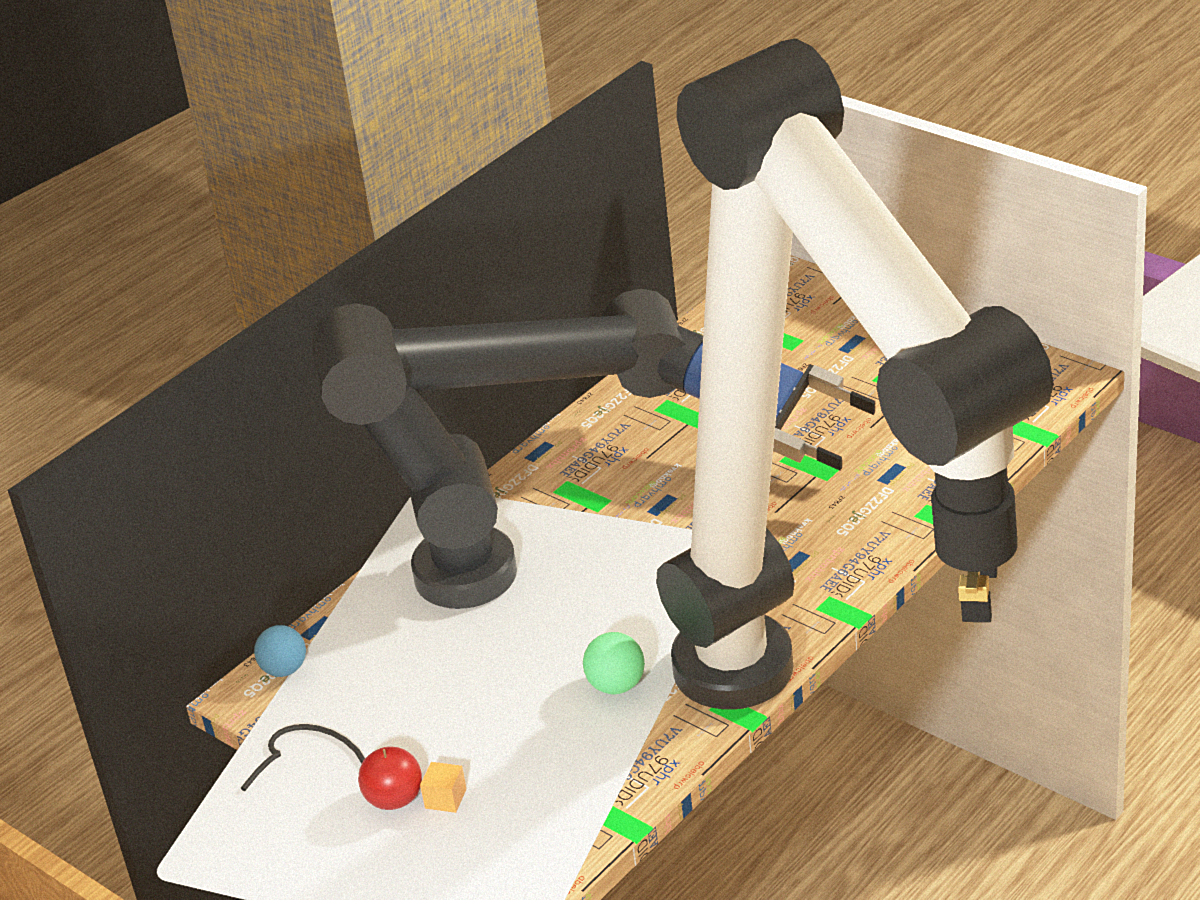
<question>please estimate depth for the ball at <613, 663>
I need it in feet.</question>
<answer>The camera is 8.5 feet from the ball at <613, 663>.</answer>
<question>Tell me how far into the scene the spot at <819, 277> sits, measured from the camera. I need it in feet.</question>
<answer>It's 10.6 feet away.</answer>
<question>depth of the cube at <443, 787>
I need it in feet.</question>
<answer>Roughly 8.2 feet from the viewpoint.</answer>
